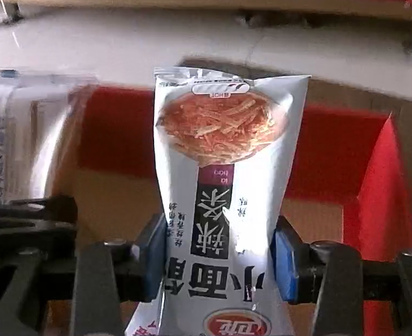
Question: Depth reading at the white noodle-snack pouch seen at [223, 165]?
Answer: Roughly 5.5 inches.

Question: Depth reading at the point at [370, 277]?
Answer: Roughly 3.3 inches.

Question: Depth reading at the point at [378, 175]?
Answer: Roughly 8.1 inches.

